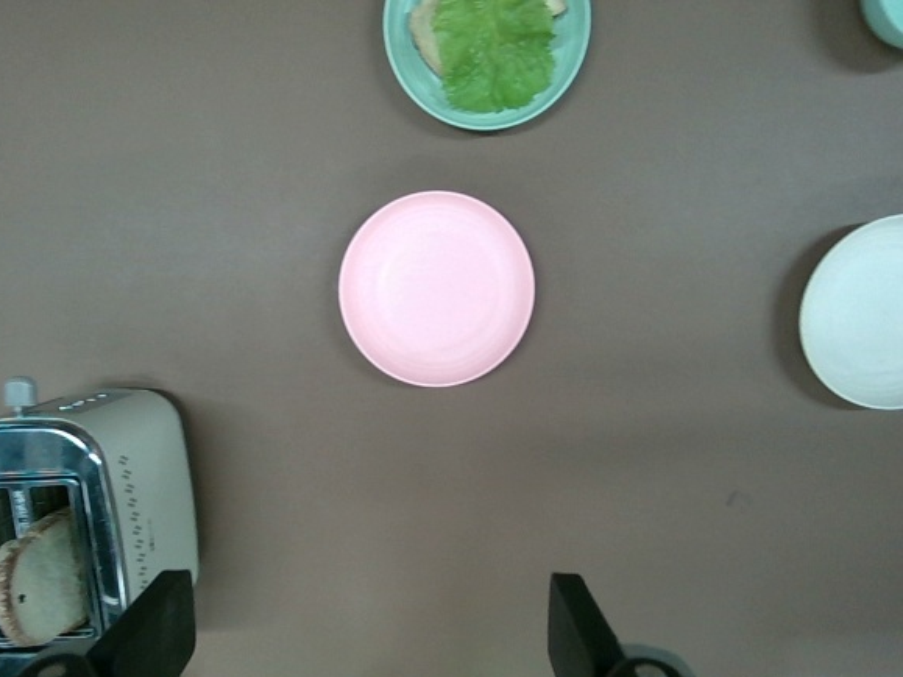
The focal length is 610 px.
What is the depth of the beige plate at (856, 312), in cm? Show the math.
Real size ≈ 16.7 cm
Opposite edges: (850, 233), (850, 401)
Apparent size = 401 - 233 = 168 px
Distance = focal length · real size / apparent size = 610 · 16.7 / 168 = 60.6 cm
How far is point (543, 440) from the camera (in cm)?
66.0
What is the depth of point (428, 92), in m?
0.597
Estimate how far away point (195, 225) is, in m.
0.639
